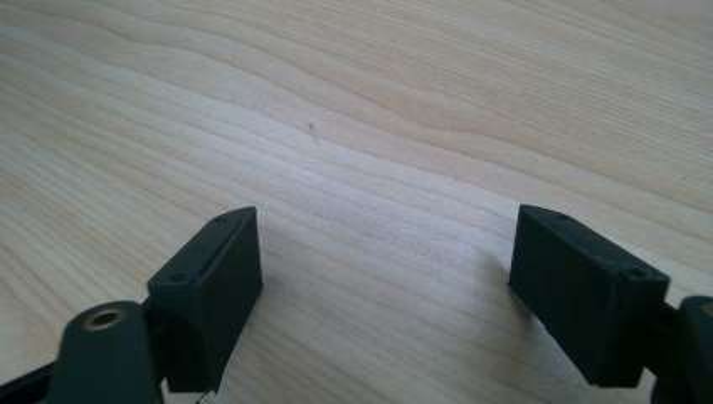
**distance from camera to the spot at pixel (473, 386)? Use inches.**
approximately 4 in

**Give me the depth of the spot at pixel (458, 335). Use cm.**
approximately 10 cm

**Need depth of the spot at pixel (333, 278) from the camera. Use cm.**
approximately 11 cm

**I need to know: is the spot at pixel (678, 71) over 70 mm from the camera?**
yes

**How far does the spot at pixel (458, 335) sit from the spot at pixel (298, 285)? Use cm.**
approximately 5 cm

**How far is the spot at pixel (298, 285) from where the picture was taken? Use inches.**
approximately 4 in

